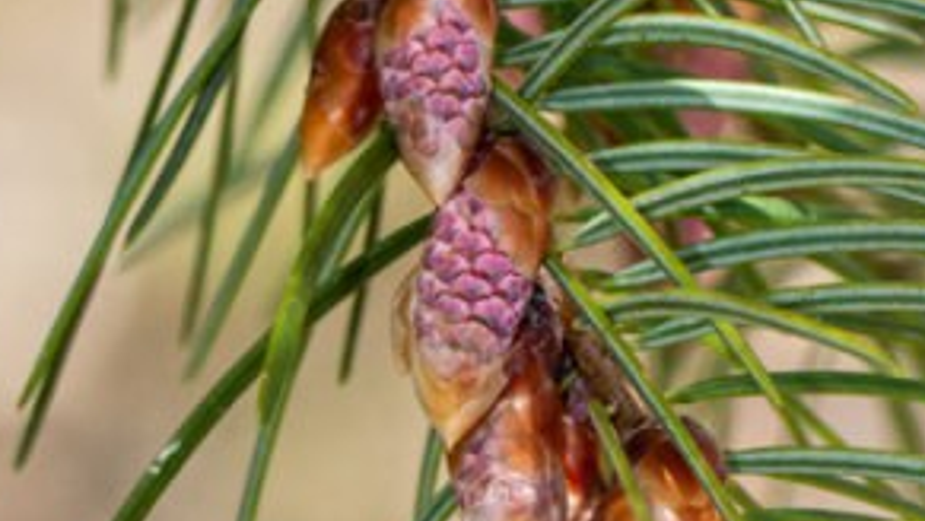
[request] how big is the pollen cone at column 478, row 284 lengthwise
[reply] About 0.01 meters
[request] What depth would a depth sensor at the camera report for the pollen cone at column 478, row 284?
[reply] About 0.12 meters
